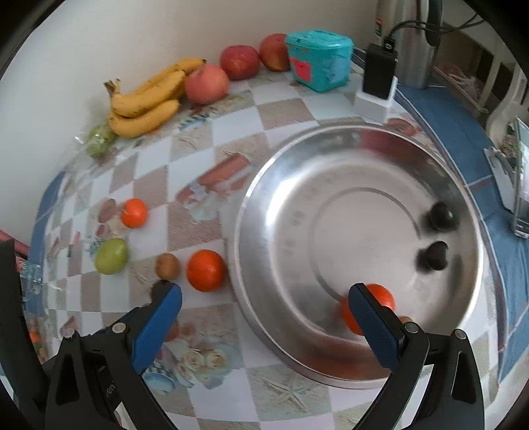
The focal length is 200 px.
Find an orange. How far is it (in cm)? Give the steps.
Pixel: (206, 268)
Edges: (200, 291), (211, 250)
Apparent size = √((211 - 200)² + (291 - 250)²) = 42 px
Actual size ≈ 3.5 cm
Distance = focal length × actual size / apparent size = 200 × 3.5 / 42 = 16.7 cm
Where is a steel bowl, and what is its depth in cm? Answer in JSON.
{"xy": [335, 211], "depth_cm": 18.1}
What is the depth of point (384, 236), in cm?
16.3
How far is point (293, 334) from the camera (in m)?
0.14
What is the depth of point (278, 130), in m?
0.23
